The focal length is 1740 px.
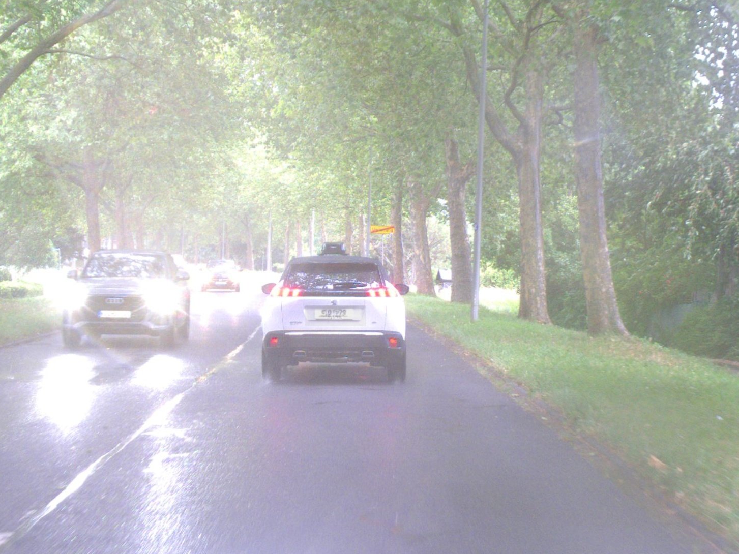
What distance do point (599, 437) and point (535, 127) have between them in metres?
28.1

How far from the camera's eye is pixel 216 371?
2229 centimetres

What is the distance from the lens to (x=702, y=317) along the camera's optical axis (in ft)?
151

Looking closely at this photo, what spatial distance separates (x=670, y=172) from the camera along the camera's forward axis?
42.1 meters

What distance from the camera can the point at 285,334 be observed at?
20268 millimetres

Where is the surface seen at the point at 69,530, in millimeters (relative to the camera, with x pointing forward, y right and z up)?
(9491, -1627, -1366)

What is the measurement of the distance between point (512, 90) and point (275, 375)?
27.7m

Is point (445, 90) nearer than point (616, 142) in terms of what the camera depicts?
No

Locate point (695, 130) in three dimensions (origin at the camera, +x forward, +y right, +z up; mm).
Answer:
(37647, 7070, 3147)

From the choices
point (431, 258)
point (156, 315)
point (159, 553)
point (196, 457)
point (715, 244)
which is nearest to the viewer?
point (159, 553)

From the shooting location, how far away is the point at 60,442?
13.6 meters

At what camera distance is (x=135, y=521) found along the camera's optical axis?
31.9ft

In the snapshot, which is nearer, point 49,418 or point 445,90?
point 49,418

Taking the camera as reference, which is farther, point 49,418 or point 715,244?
point 715,244

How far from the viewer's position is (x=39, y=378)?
20.2 m

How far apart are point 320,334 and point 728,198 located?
22729mm

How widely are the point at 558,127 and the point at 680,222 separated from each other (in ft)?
19.7

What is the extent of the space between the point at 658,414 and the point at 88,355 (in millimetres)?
11994

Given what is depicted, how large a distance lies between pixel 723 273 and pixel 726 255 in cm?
519

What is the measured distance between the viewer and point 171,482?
11422 mm

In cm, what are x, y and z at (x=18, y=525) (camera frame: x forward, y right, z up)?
(950, -190, -134)

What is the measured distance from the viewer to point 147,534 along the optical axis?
9.40m

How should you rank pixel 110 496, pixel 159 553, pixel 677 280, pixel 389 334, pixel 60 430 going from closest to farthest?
1. pixel 159 553
2. pixel 110 496
3. pixel 60 430
4. pixel 389 334
5. pixel 677 280
